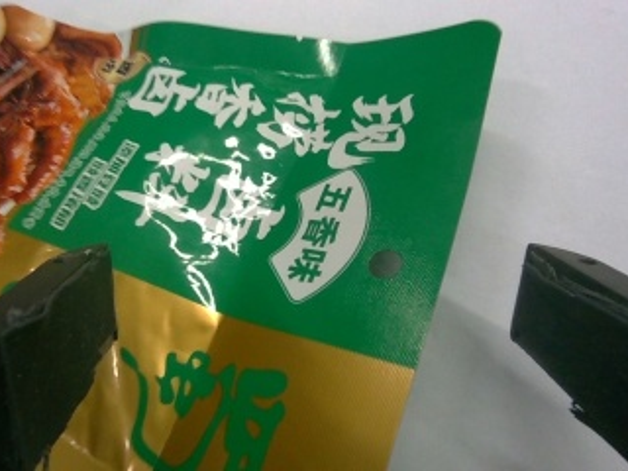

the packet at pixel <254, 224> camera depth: 12.4 cm.
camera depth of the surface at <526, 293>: 8.7 cm.
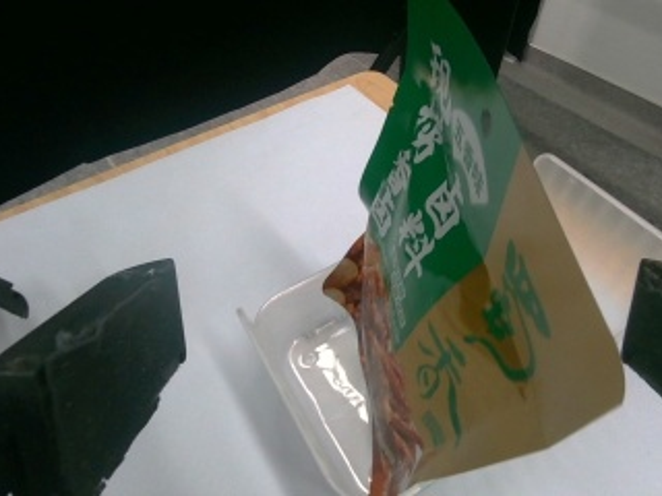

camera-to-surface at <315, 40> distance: 143.7 cm.
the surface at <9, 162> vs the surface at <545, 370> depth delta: 106.7 cm.
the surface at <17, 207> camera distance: 46.2 cm.
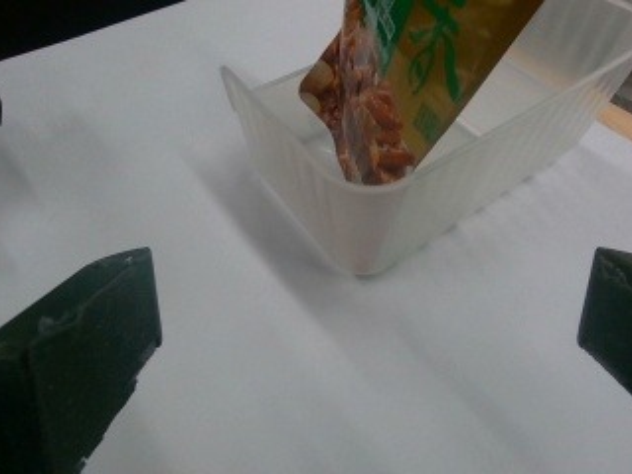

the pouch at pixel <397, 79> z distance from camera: 18.9 cm.
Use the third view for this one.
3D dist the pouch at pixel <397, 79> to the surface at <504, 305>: 14.1 cm.
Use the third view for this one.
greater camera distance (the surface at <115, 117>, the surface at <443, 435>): The surface at <115, 117>.
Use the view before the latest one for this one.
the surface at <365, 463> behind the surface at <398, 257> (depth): 7.3 cm.
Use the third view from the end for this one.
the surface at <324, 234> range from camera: 11.4 cm.
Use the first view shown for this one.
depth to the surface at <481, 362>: 11.4 cm.
